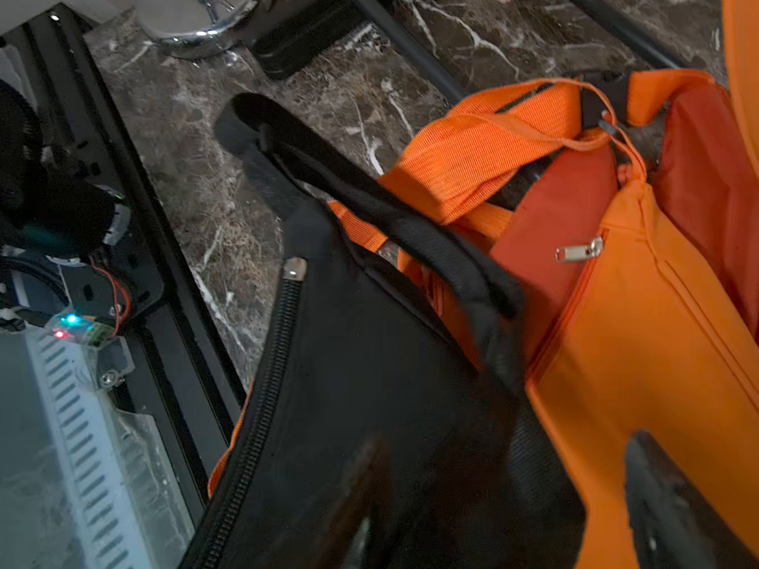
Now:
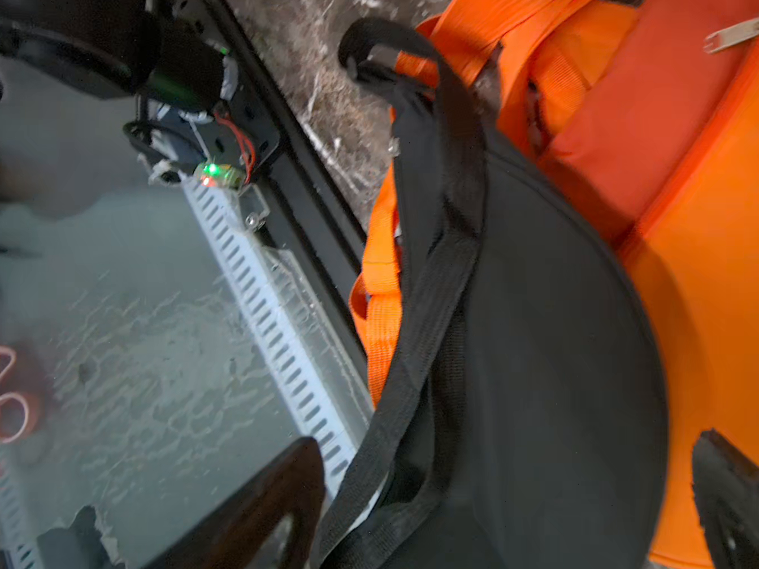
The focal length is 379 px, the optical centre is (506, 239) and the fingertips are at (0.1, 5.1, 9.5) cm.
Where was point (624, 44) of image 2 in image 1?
[500, 242]
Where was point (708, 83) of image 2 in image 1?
[559, 285]
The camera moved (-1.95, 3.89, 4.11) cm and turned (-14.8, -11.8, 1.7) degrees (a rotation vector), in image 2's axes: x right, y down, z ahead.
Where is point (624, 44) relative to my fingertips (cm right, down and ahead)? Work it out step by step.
Match in image 1: (500, 242)
Lens distortion: small, but non-square pixels can throw off triangulation
Depth ≈ 20.9 cm
Right of the camera ≈ 6.5 cm
Down from the camera ≈ -10.0 cm
Offset = (right, down, depth) − fingertips = (6.5, -10.0, 20.9) − (0.1, 5.1, 9.5) = (6.4, -15.1, 11.4) cm
Between the fingers? no
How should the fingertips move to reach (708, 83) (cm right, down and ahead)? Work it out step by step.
Match in image 1: (559, 285)
Lens distortion: small, but non-square pixels can throw off triangulation
Depth ≈ 19.3 cm
Right of the camera ≈ 10.3 cm
Down from the camera ≈ -7.4 cm
Offset = (right, down, depth) − fingertips = (10.3, -7.4, 19.3) − (0.1, 5.1, 9.5) = (10.2, -12.5, 9.8) cm
Between the fingers? no
